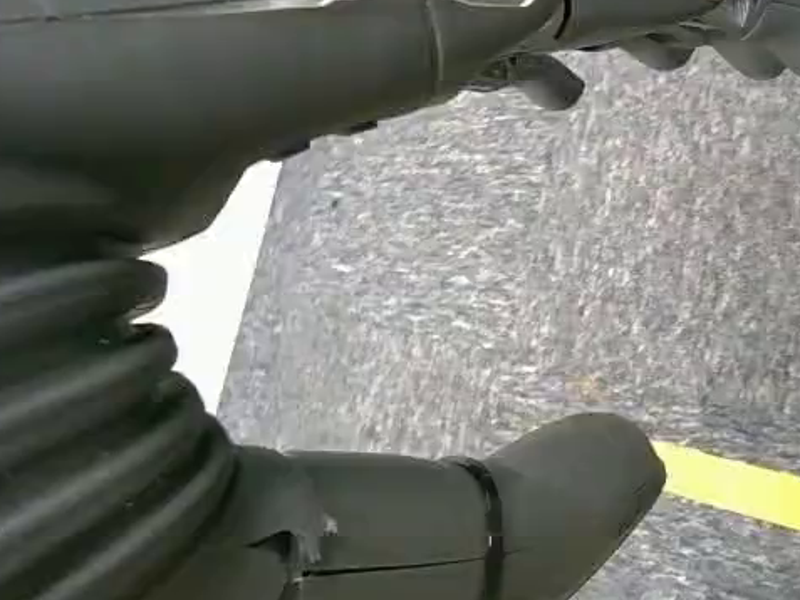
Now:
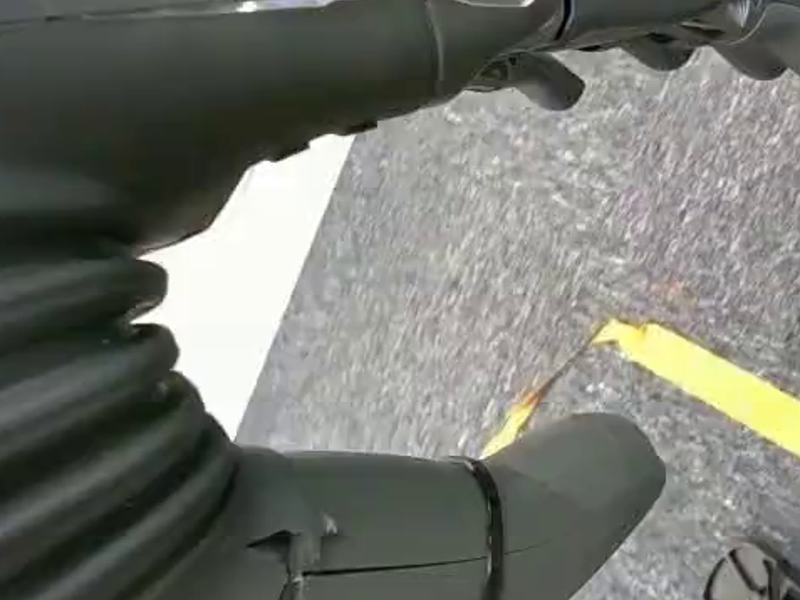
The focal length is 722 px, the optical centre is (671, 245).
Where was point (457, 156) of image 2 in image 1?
[353, 305]
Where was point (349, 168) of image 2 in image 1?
[243, 342]
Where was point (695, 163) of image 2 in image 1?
[583, 260]
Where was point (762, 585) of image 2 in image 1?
out of view
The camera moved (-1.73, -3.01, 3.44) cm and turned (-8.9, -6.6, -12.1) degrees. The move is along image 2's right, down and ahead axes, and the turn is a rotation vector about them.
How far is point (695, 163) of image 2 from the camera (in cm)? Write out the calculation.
Same point in image 1: (583, 260)
Lens distortion: small
Without the rotation = (583, 260) rotated by (8.9, 6.6, 12.1) degrees = (676, 138)
Shift in y = 138 - 163 = -25 px
Pixels from centre = 138 - 245 = -107 px
Depth = (focal length × move down - pixels from centre × move ahead) / shift = (722 × (-3.01) - (-107) × 3.44) / (-25) = (-2173.22 - (-368.08)) / (-25) = -1805.14 / (-25) = 72.2 cm
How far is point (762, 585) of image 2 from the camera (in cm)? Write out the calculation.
Same point in image 1: out of view, so can't triangulate
Estimated depth ≈ 58.6 cm
